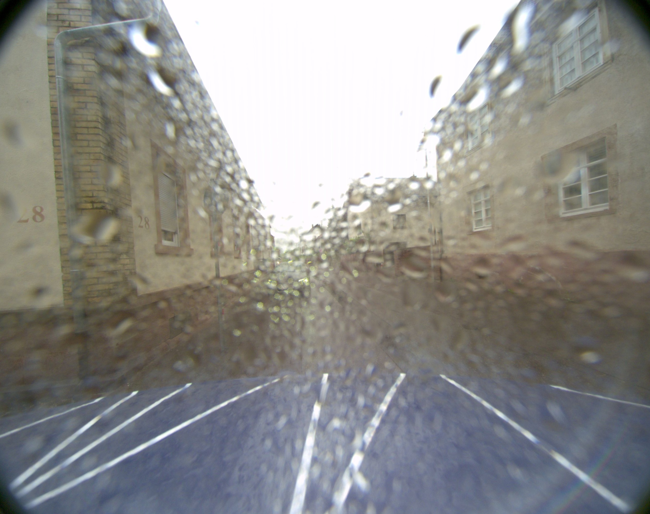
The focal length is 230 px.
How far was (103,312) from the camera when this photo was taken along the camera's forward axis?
9.45ft

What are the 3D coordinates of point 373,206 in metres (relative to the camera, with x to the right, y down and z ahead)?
(4.26, -4.82, 20.64)

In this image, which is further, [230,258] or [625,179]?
[230,258]

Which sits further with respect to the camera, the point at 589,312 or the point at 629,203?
the point at 589,312

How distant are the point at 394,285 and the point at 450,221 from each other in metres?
3.77

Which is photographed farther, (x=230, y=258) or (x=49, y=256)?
(x=230, y=258)

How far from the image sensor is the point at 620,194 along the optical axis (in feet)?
14.6

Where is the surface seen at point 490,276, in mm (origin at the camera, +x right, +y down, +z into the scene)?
(5440, 578, 7578)

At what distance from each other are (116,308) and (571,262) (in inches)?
347

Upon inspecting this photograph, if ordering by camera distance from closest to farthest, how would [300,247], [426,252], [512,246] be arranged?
[512,246] < [426,252] < [300,247]

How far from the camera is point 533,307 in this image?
585 cm

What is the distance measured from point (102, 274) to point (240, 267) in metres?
7.77

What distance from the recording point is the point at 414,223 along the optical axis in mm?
21313

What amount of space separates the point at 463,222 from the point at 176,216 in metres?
9.40

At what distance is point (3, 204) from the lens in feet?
9.03

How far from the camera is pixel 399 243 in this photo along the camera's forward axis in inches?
844

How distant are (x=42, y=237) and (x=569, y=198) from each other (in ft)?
33.3

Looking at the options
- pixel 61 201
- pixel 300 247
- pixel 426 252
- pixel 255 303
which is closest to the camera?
pixel 61 201

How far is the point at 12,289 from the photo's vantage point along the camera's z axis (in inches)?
108

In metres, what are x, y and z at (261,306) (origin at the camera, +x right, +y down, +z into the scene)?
(-2.38, 1.72, 8.44)

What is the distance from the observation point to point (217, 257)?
733 centimetres

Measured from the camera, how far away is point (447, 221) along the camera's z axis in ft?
32.0

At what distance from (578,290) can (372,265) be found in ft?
45.0
